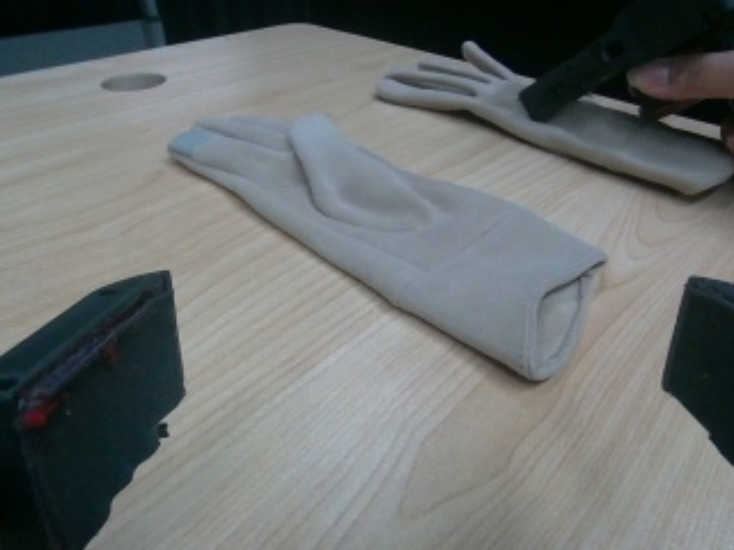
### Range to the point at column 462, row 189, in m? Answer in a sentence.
Seen from the camera, the point at column 462, row 189 lies at a depth of 0.264 meters.

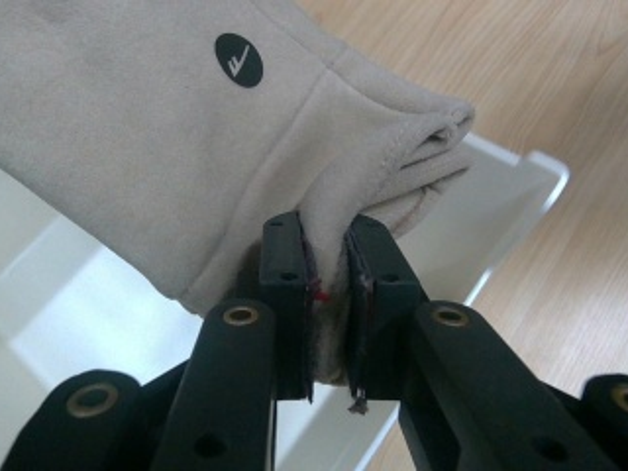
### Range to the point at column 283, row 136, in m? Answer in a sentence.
Seen from the camera, the point at column 283, row 136 lies at a depth of 0.140 meters.

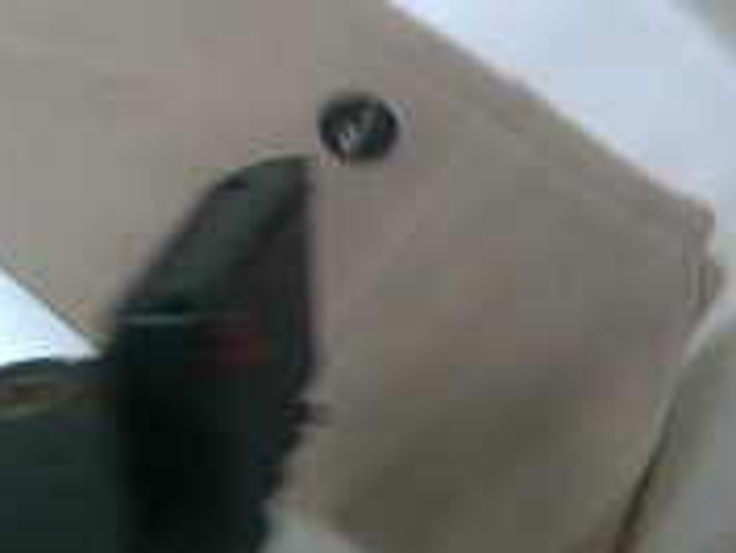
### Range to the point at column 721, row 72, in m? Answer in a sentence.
Seen from the camera, the point at column 721, row 72 lies at a depth of 0.192 meters.

